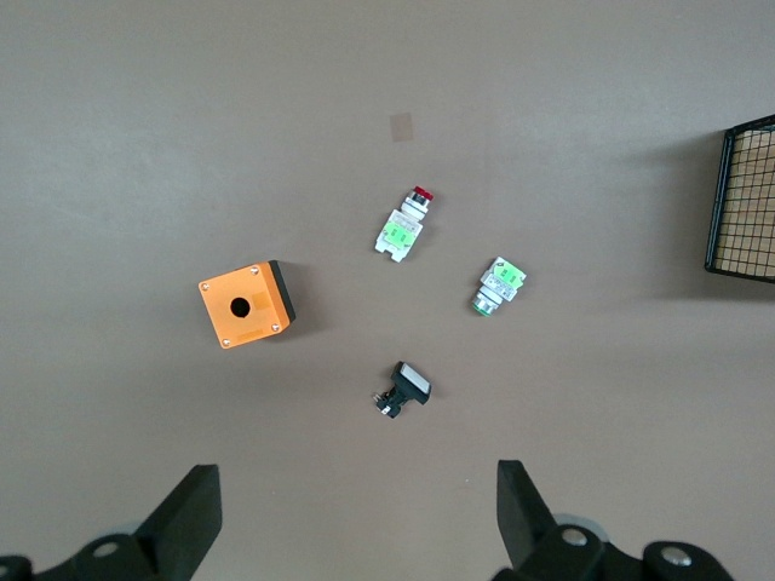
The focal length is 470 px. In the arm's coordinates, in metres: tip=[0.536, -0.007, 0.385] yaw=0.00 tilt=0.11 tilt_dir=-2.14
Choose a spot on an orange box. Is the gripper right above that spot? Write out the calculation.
Orange box: at (248, 305)
Spot straight below the gripper: (401, 289)
Offset right in the picture ≈ -0.163 m
Offset up in the picture ≈ -0.007 m
Picture right, in the arm's axes = (cos(yaw), sin(yaw)) = (cos(0.00), sin(0.00)) = (1.000, 0.000)
Picture up, in the arm's axes = (-sin(yaw), cos(yaw)) = (0.000, 1.000)
Move = offset right × picture right + offset up × picture up = -0.163 × (1.000, 0.000) + (-0.007) × (0.000, 1.000) = (-0.163, -0.007) m
Target = tip + move = (0.536, -0.007) + (-0.163, -0.007) = (0.373, -0.014) m
Length of the move = √((-0.163)² + (-0.007)²) = 0.163 m
Lined up (within 0.02 m)? 0.163 ≥ 0.02, so no
